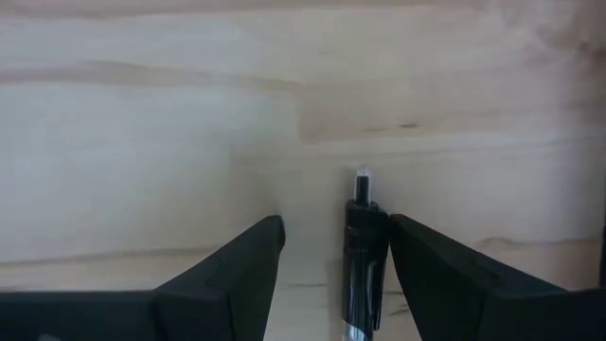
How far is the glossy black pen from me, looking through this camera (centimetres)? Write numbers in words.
ten centimetres
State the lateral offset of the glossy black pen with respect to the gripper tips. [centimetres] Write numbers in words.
right one centimetre
